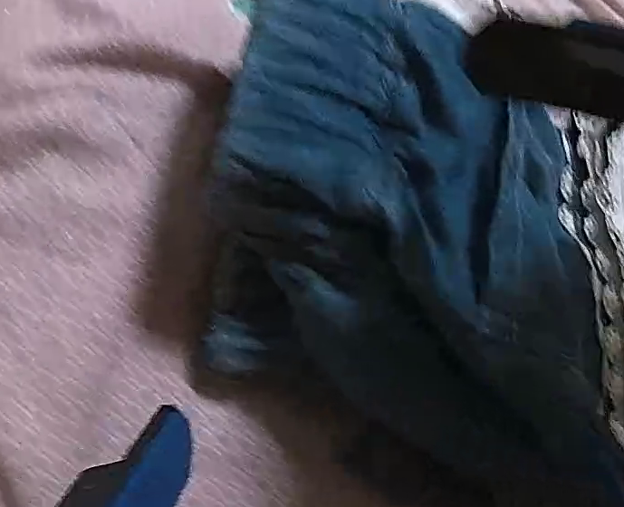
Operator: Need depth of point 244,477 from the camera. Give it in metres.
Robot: Approximately 0.134 m
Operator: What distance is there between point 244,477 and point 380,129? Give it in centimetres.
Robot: Approximately 9.3 cm
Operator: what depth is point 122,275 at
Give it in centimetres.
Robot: Approximately 13.4 cm
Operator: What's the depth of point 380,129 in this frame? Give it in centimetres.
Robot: Approximately 13.0 cm
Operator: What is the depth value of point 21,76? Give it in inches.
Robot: Approximately 5.3 in
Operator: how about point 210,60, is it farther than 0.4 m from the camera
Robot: No
